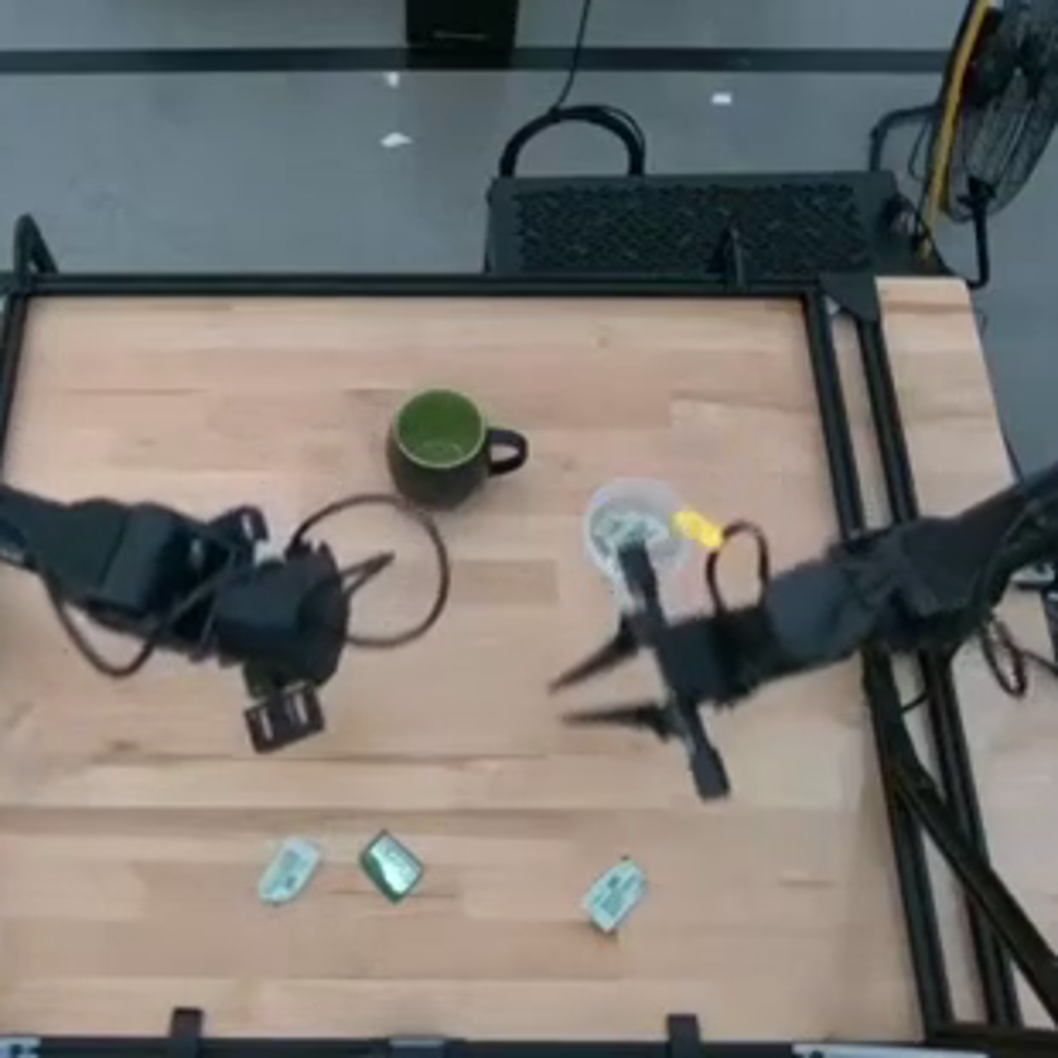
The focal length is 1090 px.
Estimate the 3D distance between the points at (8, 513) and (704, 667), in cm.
43.5
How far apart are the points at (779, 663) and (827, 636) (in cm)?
8.2
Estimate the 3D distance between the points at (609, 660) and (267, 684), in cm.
24.5
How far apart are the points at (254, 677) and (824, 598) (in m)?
0.400
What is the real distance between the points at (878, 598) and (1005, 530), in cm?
13.0
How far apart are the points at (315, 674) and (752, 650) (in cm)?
29.1
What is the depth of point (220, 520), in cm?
83.4
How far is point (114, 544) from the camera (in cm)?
64.9
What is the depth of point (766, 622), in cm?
72.8
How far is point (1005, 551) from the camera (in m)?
0.708
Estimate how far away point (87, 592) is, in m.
0.636
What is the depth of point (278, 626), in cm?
66.4
